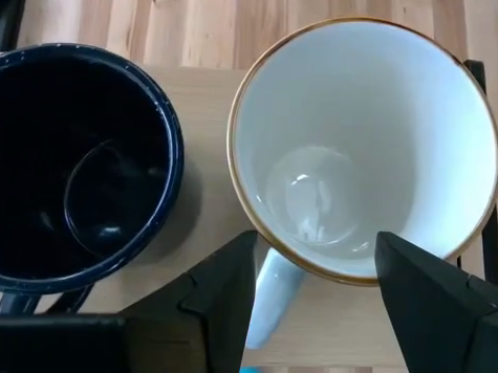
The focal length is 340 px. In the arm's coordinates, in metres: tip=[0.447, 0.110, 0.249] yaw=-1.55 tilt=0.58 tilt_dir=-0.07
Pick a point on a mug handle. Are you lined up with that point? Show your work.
Mug handle: pixel (18, 303)
Spot straight below the gripper: (288, 261)
Gap right in the image ≈ -0.124 m
Gap up in the image ≈ -0.021 m
Image right, in the arm's axes = (cos(yaw), sin(yaw)) = (cos(-1.55), sin(-1.55)) = (0.021, -1.000)
Image up, in the arm's axes = (-sin(yaw), cos(yaw)) = (1.000, 0.021)
Move = gap right × image right + gap up × image up = -0.124 × (0.021, -1.000) + (-0.021) × (1.000, 0.021) = (-0.024, 0.124) m
Target = tip + move = (0.447, 0.110) + (-0.024, 0.124) = (0.423, 0.234) m
Distance to move = √((-0.024)² + 0.124²) = 0.126 m
Lined up (within 0.02 m)? 0.126 ≥ 0.02, so no
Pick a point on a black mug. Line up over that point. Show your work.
Black mug: pixel (69, 156)
Spot straight below the gripper: (288, 261)
Gap right in the image ≈ -0.140 m
Gap up in the image ≈ 0.060 m
Image right, in the arm's axes = (cos(yaw), sin(yaw)) = (cos(-1.55), sin(-1.55)) = (0.021, -1.000)
Image up, in the arm's axes = (-sin(yaw), cos(yaw)) = (1.000, 0.021)
Move = gap right × image right + gap up × image up = -0.140 × (0.021, -1.000) + 0.060 × (1.000, 0.021) = (0.057, 0.141) m
Target = tip + move = (0.447, 0.110) + (0.057, 0.141) = (0.504, 0.251) m
Distance to move = √(0.057² + 0.141²) = 0.152 m
Already lined up (within 0.02 m)? 0.152 ≥ 0.02, so no
